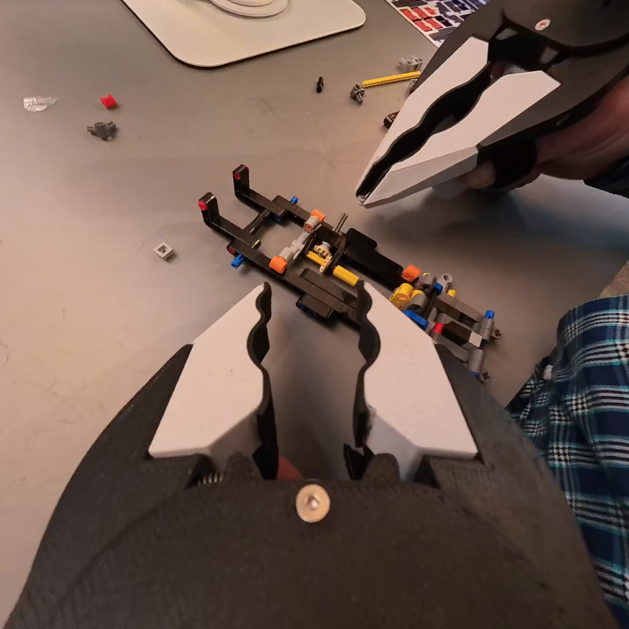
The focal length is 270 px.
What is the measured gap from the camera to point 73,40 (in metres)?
0.229

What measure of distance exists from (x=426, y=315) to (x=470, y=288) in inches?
2.60

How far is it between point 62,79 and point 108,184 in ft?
0.373

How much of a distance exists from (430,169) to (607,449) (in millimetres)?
149

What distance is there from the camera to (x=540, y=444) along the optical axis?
0.456 ft

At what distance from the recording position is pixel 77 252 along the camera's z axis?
0.165 meters

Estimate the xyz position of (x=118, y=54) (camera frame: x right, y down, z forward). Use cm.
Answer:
(-16.6, -22.1, 23.1)

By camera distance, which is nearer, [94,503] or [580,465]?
[94,503]

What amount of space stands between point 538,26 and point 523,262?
0.139m

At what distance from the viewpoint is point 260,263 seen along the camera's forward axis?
16.7cm

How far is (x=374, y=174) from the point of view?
0.173 meters

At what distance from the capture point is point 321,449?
5.76 inches

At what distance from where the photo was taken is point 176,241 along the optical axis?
0.177 meters

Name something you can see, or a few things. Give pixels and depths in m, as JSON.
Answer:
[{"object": "lego chassis", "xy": [323, 256], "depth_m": 0.180}, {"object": "plaid sleeve", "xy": [588, 393], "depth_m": 0.124}, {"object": "sticker sheet", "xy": [440, 9], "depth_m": 0.344}, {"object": "white mat", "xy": [235, 41], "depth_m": 0.255}]

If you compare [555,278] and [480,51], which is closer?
[480,51]

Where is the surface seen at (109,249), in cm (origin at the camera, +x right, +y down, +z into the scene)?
(-12.7, -4.0, 16.9)

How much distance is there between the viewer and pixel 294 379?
157 mm

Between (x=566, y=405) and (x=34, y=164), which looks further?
(x=34, y=164)
